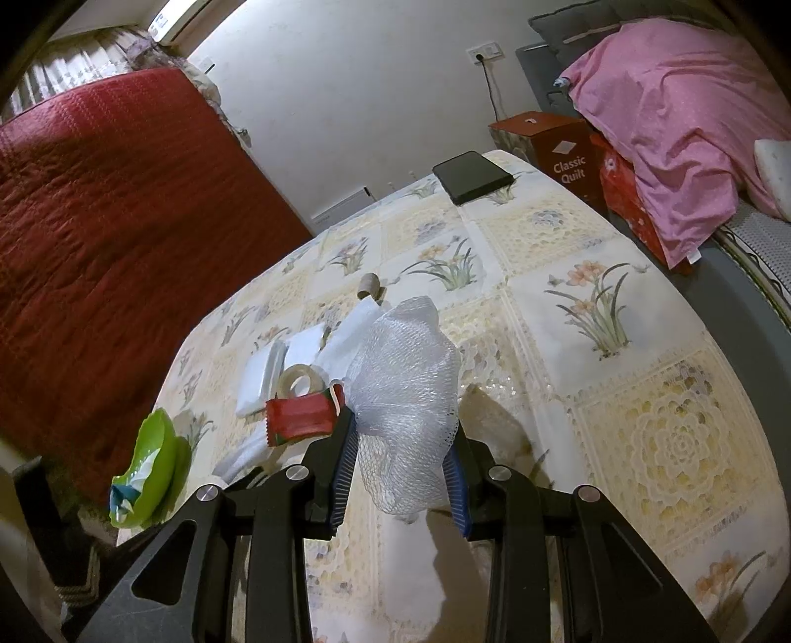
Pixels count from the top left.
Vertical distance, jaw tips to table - 4.5 cm.
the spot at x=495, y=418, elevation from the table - 0.0 cm.
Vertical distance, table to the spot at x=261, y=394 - 1.9 cm.
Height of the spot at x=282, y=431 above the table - 1.9 cm.
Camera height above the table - 15.0 cm.
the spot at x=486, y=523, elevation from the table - 7.3 cm.
